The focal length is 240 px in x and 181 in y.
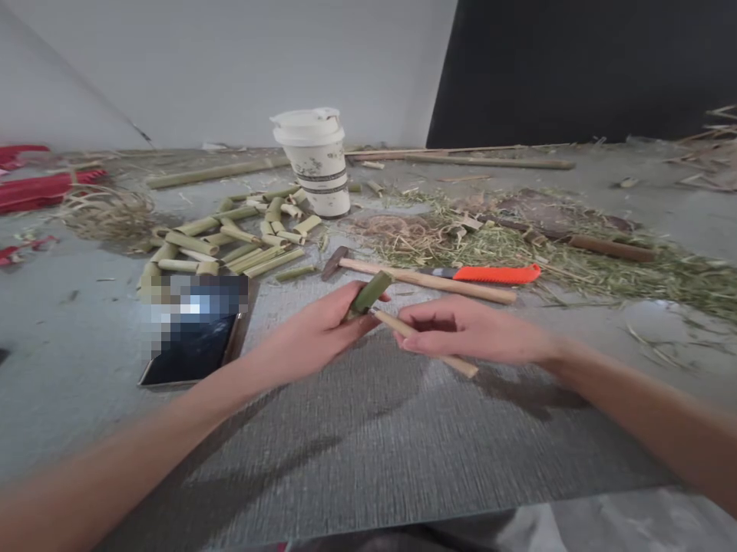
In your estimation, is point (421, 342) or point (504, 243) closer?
point (421, 342)

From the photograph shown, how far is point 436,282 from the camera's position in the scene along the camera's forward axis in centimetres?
31.7

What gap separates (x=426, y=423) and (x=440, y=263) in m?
0.25

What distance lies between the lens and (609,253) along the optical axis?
347mm

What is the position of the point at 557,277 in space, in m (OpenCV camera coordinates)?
(0.272, 0.003, 0.326)

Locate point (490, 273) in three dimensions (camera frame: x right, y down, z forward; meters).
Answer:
(0.170, -0.005, 0.323)

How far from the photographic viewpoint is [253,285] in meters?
0.34

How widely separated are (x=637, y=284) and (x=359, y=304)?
40.0 cm

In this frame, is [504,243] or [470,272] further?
[504,243]

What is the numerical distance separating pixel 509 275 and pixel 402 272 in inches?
5.91

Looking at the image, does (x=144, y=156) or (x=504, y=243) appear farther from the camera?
(x=144, y=156)

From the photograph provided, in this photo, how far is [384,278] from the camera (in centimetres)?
22.9

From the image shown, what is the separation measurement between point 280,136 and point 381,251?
227mm

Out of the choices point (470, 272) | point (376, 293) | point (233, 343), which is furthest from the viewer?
point (470, 272)

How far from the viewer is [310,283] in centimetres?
34.3

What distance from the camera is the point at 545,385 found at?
0.772ft

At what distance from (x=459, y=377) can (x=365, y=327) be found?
4.95 inches

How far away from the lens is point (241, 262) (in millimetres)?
356

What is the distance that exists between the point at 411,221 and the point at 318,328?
0.30 m

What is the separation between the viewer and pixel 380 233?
0.40 meters

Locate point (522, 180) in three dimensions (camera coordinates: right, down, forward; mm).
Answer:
(346, -285, 516)

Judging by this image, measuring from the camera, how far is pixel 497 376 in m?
0.24

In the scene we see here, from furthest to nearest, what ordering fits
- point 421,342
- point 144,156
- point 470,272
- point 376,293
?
point 144,156, point 470,272, point 376,293, point 421,342
